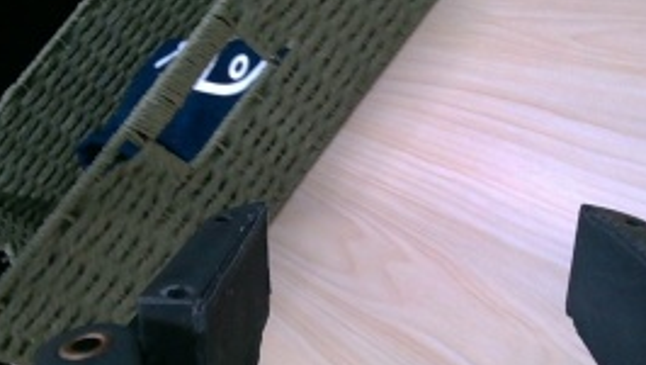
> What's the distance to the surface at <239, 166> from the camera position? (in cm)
34.8
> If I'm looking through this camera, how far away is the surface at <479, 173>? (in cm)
29.1
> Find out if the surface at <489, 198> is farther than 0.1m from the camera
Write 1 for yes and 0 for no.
1
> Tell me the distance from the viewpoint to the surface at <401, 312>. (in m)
0.276
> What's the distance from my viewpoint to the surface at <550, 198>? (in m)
0.257
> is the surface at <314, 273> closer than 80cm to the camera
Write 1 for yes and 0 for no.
1
